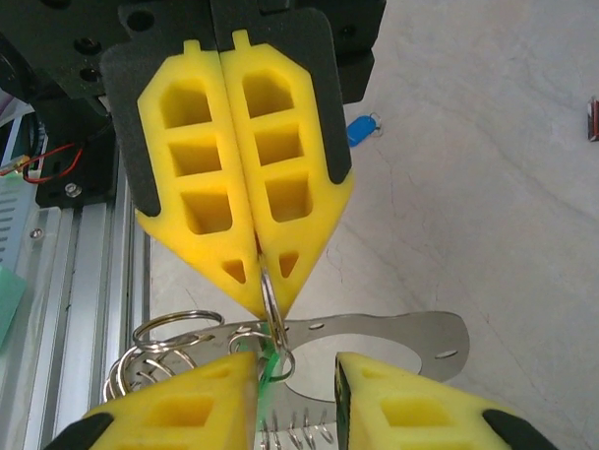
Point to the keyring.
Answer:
[269, 293]

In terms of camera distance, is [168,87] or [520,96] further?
[520,96]

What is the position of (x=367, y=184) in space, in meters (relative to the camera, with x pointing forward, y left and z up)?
(0.371, -0.065, 0.038)

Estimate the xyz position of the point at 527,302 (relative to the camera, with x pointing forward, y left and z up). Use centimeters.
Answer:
(30.5, -17.9, -6.1)

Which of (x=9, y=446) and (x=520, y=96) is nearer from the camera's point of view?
(x=9, y=446)

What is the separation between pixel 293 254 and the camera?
0.091 metres

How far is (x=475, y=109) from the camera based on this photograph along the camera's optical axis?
43.4 cm

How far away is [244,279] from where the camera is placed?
91 millimetres

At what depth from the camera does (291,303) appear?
0.094 metres

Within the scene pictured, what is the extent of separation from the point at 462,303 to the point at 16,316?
347 mm

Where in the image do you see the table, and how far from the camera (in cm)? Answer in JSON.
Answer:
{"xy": [452, 186], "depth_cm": 37.1}

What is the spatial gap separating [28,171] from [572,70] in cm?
62.0

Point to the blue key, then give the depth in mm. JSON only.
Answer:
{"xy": [364, 127], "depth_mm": 406}

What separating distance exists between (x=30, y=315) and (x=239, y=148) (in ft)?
0.970

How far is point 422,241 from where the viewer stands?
1.103 ft

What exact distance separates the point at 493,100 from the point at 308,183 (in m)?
0.435

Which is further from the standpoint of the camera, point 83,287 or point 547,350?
point 83,287

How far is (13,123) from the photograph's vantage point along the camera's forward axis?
0.414m

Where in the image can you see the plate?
[403,347]

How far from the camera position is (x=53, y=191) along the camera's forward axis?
349mm

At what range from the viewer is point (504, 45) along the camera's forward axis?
1.655 ft
